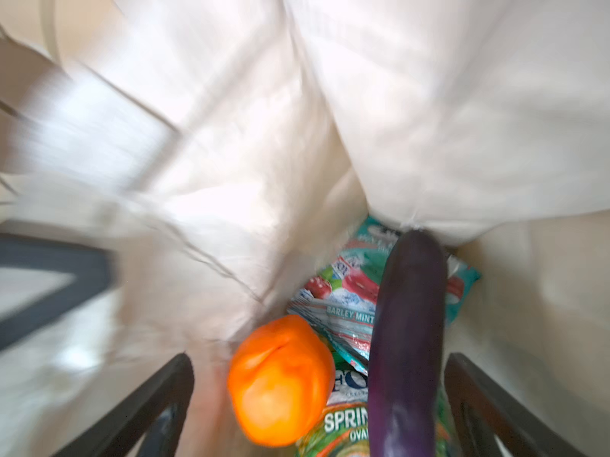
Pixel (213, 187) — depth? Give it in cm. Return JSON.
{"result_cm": 12.2}

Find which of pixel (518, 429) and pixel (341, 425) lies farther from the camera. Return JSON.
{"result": "pixel (341, 425)"}

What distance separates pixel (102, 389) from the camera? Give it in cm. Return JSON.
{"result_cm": 12.3}

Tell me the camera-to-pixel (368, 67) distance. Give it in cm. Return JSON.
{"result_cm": 8.2}

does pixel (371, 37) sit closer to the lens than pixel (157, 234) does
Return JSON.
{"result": true}

